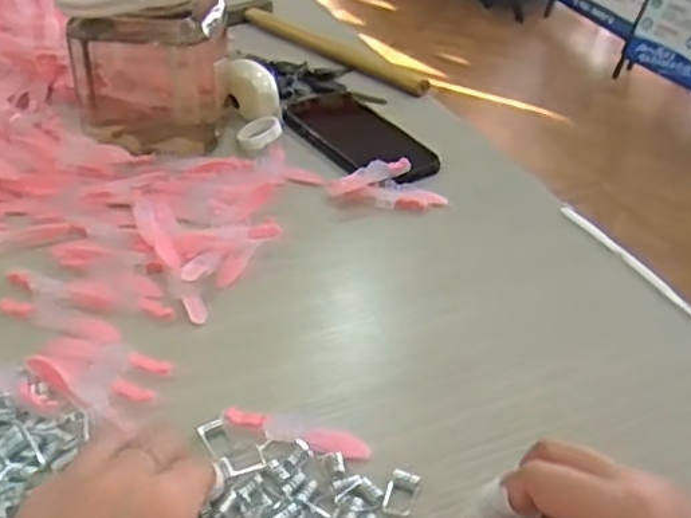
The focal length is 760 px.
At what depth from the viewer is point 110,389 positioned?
15.97 inches

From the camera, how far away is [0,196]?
1.807 ft

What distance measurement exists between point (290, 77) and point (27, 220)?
0.993 feet

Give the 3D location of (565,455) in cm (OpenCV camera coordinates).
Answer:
(8.9, 8.0, 30.4)

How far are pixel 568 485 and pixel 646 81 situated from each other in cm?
257.3

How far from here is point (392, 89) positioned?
0.739 metres

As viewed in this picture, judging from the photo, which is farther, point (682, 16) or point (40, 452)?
point (682, 16)

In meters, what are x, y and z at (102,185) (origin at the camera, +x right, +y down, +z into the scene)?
(-0.175, -0.053, 0.553)

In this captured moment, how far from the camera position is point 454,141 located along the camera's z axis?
2.103 feet

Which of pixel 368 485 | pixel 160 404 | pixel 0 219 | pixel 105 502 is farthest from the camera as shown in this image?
pixel 0 219

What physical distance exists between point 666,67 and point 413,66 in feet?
2.739

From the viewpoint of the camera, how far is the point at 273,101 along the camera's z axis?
26.36 inches

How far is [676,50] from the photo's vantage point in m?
2.447

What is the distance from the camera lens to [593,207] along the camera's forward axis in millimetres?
2021

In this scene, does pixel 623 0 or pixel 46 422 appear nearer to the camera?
pixel 46 422

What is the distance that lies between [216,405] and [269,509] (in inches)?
2.98

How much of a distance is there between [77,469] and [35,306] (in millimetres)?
193

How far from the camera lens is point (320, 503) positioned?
357 mm

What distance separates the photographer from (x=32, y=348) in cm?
43.5

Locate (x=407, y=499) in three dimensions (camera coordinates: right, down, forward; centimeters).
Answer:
(3.0, 11.8, 37.2)

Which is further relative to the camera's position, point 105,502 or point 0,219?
point 0,219

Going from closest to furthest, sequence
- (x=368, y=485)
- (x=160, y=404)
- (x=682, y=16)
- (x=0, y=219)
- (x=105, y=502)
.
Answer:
(x=105, y=502), (x=368, y=485), (x=160, y=404), (x=0, y=219), (x=682, y=16)

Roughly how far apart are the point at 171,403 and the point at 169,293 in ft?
0.302
